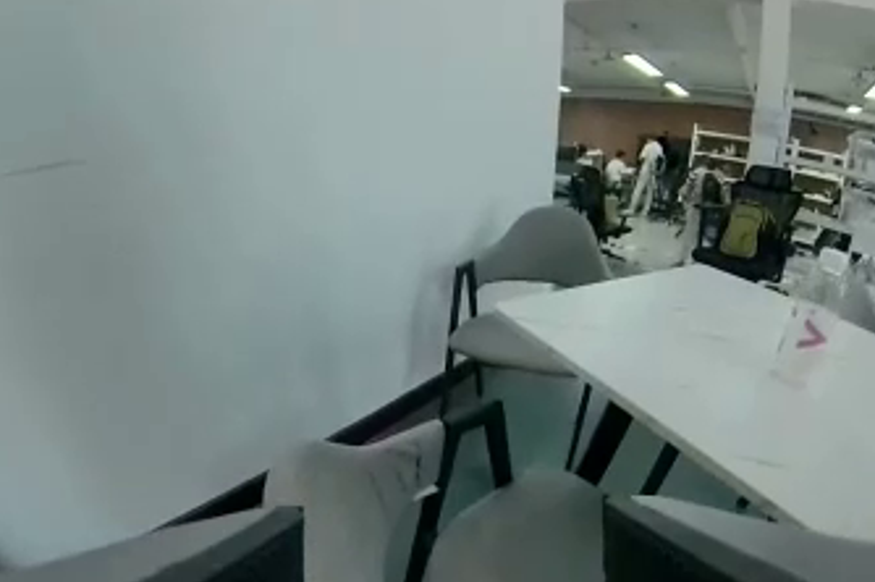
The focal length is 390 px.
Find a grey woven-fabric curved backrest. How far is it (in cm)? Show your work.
Location: (551, 245)
Edge pixels: (488, 246), (598, 246)
Size in pixels = 598 - 488 = 110 px
Real size ~ 38.4 cm
Distance from the camera = focal length * real size / size in pixels = 390 * 38.4 / 110 = 136.1 cm
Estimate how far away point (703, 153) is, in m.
4.46
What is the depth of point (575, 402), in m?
1.63
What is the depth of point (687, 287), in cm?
78.2
